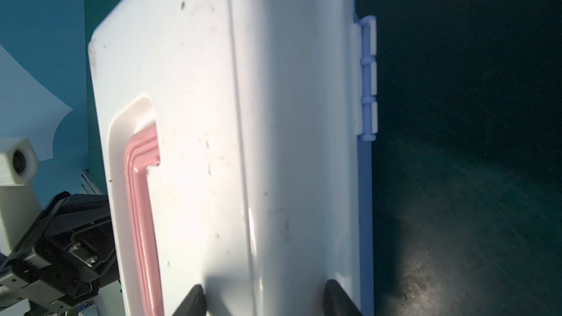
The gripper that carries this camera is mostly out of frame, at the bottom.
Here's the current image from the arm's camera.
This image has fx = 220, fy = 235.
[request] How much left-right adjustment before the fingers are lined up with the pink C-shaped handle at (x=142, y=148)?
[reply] 56 millimeters left
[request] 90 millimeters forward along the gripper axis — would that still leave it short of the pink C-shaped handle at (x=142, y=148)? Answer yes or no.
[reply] No
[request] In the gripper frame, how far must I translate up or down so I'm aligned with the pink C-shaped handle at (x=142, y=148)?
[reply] 48 millimeters up
